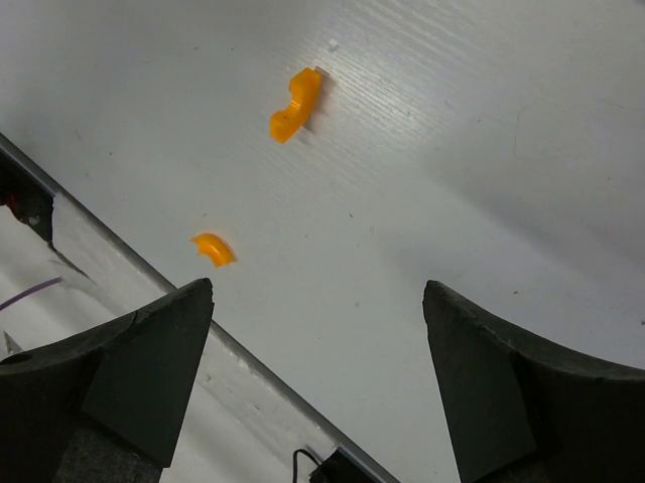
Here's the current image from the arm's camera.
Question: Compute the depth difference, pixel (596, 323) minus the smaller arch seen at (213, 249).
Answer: About -5.0 inches

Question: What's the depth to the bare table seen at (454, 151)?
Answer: About 8.1 inches

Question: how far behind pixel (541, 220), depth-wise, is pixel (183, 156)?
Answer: About 4.5 inches

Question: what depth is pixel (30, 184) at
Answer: About 17.5 inches

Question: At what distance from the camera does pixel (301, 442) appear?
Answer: About 15.3 inches

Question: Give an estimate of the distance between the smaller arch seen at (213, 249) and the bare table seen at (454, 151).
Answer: About 8.4 inches

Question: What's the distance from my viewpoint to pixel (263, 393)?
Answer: About 15.3 inches

